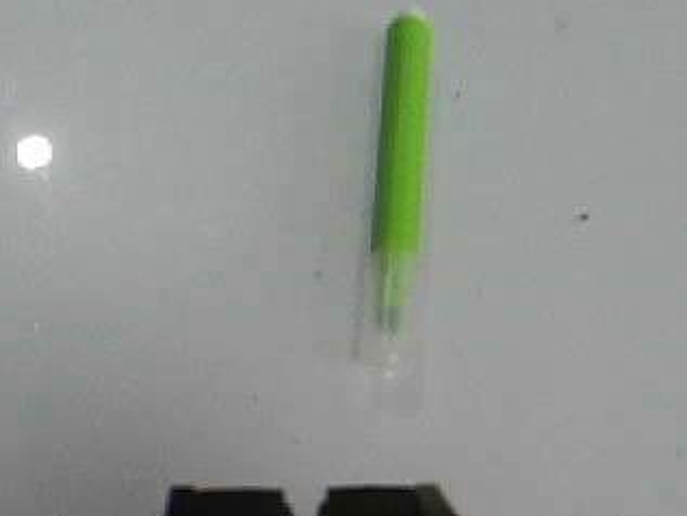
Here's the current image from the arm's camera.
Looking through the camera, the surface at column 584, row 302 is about thirty-five centimetres away.
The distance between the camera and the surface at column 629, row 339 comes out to thirty-four centimetres.
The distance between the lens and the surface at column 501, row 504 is thirty-two centimetres.
